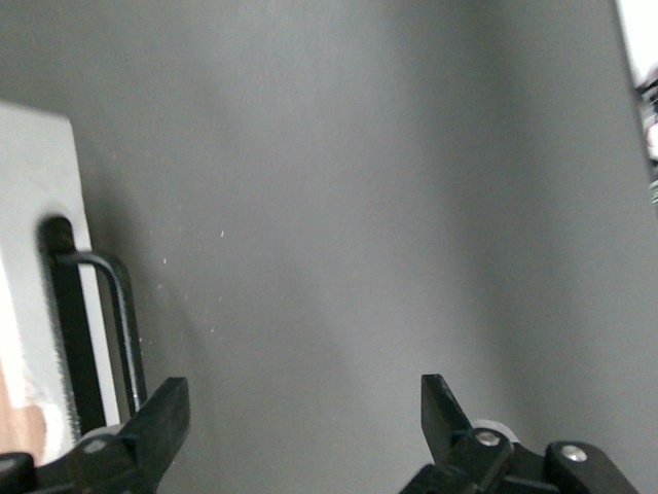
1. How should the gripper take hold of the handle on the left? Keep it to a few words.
Close the fingers around its bar.
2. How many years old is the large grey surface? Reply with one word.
Unknown
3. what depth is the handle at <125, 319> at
22.4 centimeters
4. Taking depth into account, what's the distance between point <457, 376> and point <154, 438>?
36.6 centimeters
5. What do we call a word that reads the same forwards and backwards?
A word that reads the same in both directions is called a palindrome.
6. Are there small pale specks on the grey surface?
Yes, a few small pale specks are scattered on it.
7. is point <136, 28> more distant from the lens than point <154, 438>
yes
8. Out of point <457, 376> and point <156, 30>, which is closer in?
point <156, 30>
